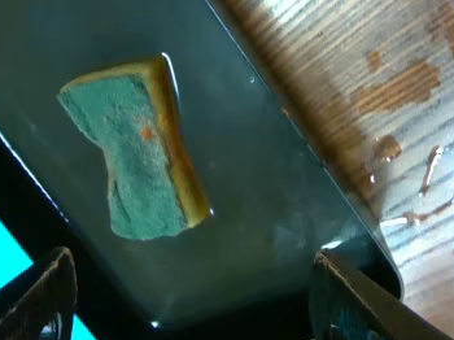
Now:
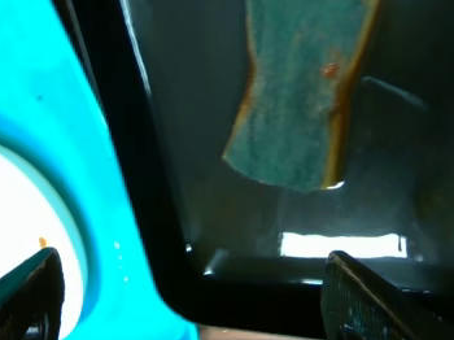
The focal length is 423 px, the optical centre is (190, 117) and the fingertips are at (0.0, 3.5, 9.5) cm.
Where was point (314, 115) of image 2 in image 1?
[156, 170]
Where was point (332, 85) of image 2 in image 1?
[156, 142]
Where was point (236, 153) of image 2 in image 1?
[116, 223]
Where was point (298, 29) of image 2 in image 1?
[104, 113]
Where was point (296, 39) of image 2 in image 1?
[105, 121]
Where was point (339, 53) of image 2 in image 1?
[144, 119]
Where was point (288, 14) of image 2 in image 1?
[93, 105]
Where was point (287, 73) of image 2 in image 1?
[113, 149]
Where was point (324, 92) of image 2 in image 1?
[154, 150]
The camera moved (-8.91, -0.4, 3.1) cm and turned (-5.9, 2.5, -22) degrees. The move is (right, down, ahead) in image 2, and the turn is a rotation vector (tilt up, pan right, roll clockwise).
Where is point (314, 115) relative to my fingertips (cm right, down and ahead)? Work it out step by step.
Same point in image 1: (156, 170)
Lens distortion: small
Corrected for the turn = (156, 170) rotated by (5.9, -2.5, 22) degrees = (129, 107)
Parallax in x = 129 - 314 = -185 px
Pixels from centre = 129 - 190 = -61 px
Depth = (focal length · move right - pixels from centre · move ahead) / parallax = (423 · (-8.91) - (-61) · 3.1) / (-185) = (-3768.93 - (-189.1)) / (-185) = -3579.83 / (-185) = 19.4 cm
Right of the camera = (x - centre x) · depth / focal length = (314 - 190) · 19.4 / 423 = 5.7 cm
Down from the camera = (y - centre y) · depth / focal length = (115 - 117) · 19.4 / 423 = -0.1 cm
Offset = (right, down, depth) - fingertips = (5.7, -0.1, 19.4) - (0.0, 3.5, 9.5) = (5.7, -3.6, 9.9) cm
Between the fingers? no
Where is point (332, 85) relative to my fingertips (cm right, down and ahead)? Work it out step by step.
Same point in image 1: (156, 142)
Lens distortion: small
Corrected for the turn = (156, 142) rotated by (5.9, -2.5, 22) degrees = (139, 81)
Parallax in x = 139 - 332 = -193 px
Pixels from centre = 139 - 190 = -51 px
Depth = (focal length · move right - pixels from centre · move ahead) / parallax = (423 · (-8.91) - (-51) · 3.1) / (-193) = (-3768.93 - (-158.1)) / (-193) = -3610.83 / (-193) = 18.7 cm
Right of the camera = (x - centre x) · depth / focal length = (332 - 190) · 18.7 / 423 = 6.3 cm
Down from the camera = (y - centre y) · depth / focal length = (85 - 117) · 18.7 / 423 = -1.4 cm
Offset = (right, down, depth) - fingertips = (6.3, -1.4, 18.7) - (0.0, 3.5, 9.5) = (6.3, -4.9, 9.2) cm
Between the fingers? no
